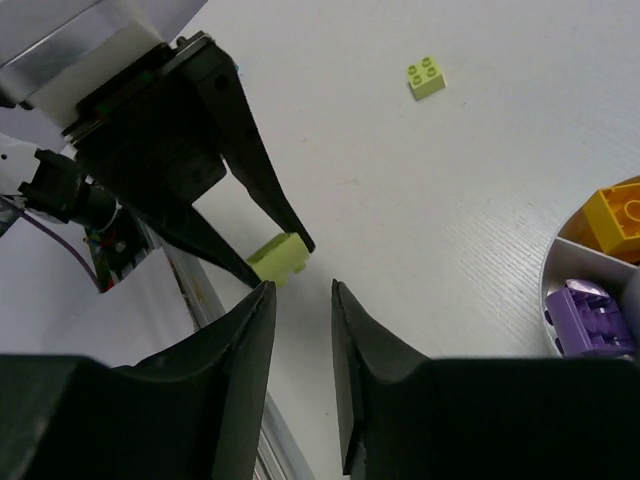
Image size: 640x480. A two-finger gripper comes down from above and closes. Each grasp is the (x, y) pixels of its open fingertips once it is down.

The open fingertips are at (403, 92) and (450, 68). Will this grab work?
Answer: Yes

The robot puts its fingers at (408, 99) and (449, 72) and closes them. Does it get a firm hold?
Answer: Yes

